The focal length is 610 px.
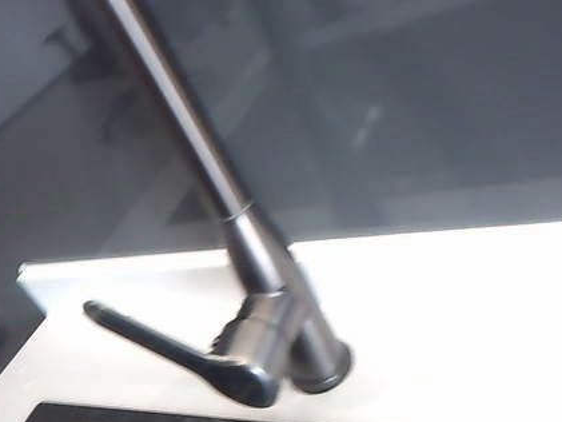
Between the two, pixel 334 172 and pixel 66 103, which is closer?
pixel 334 172

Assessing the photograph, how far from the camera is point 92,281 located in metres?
0.57

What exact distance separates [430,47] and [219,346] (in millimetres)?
203

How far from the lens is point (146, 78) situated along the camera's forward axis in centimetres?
31.0

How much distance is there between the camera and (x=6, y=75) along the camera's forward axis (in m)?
0.46

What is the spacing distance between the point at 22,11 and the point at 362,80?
238 mm

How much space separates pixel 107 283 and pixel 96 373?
0.272ft

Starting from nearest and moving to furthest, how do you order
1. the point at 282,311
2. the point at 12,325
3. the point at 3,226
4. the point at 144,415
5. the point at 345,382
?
1. the point at 282,311
2. the point at 345,382
3. the point at 144,415
4. the point at 3,226
5. the point at 12,325

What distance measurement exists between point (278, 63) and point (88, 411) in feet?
1.03

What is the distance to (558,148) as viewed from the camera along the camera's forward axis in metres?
0.35

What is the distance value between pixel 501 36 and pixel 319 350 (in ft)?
0.71

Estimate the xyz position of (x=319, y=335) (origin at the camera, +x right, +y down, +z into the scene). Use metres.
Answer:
(0.025, 0.081, 0.392)

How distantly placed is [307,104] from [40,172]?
0.26 meters

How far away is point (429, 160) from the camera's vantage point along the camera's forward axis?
14.98 inches

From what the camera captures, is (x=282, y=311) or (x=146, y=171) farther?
(x=146, y=171)

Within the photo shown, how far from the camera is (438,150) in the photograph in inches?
14.72

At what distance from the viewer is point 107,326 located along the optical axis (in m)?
0.34

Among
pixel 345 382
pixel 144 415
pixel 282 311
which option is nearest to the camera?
pixel 282 311

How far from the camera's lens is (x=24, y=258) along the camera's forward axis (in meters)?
0.60

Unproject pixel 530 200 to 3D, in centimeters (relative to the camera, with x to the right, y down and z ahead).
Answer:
(15.1, -0.6, 37.2)

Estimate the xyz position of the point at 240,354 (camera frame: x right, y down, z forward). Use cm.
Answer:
(-2.2, 7.9, 33.3)

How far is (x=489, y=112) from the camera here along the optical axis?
1.144 ft

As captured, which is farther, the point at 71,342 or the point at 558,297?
the point at 71,342
